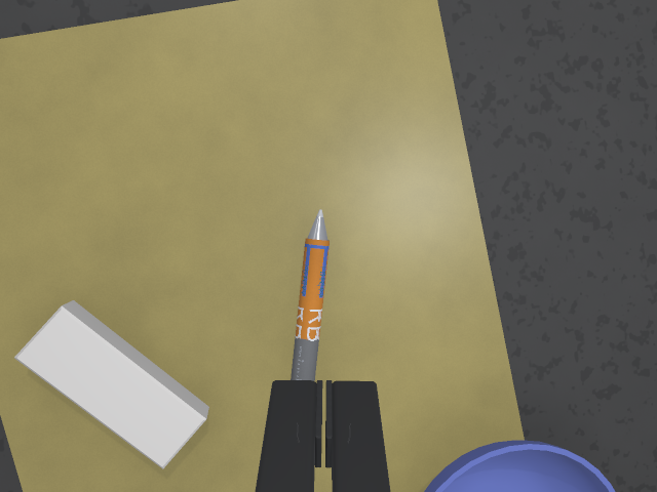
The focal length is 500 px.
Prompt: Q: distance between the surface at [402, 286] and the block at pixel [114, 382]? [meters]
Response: 0.159

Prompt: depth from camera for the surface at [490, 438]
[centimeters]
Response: 30.0

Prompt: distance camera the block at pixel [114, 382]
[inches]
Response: 9.6

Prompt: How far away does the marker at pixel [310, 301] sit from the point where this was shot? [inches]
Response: 10.4

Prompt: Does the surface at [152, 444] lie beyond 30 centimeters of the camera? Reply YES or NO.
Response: NO.

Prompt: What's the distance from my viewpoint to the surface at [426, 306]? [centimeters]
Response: 28.9

